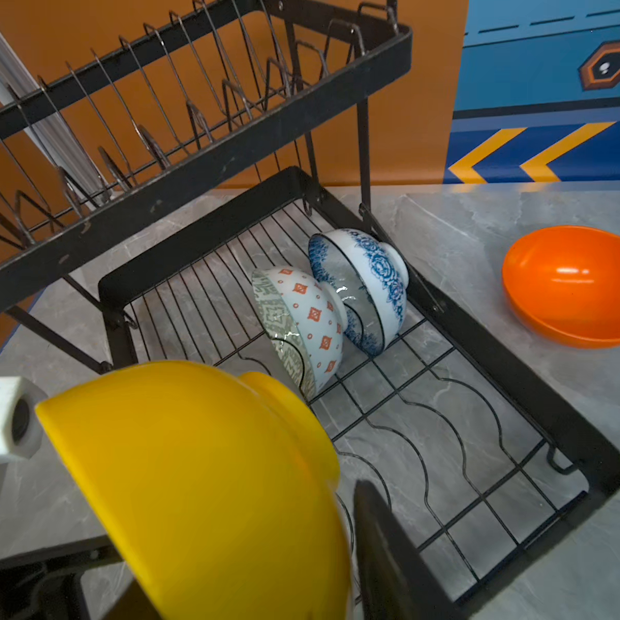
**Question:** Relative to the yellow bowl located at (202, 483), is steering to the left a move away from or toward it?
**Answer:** toward

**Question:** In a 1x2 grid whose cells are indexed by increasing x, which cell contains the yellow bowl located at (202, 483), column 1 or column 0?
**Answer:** column 0

